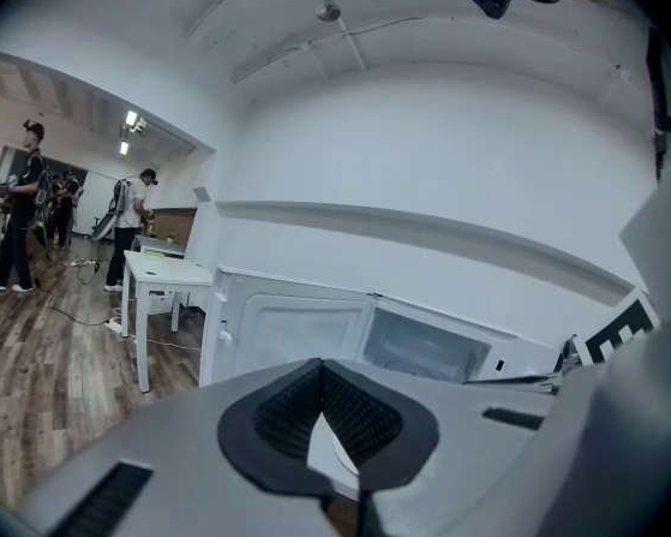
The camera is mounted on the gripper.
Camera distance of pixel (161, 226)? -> about 2.843 m
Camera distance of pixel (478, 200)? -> about 0.888 m
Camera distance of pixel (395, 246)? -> about 1.195 m
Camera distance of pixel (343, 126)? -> about 1.299 m
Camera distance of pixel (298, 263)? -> about 1.477 m
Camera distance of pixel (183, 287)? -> about 0.846 m
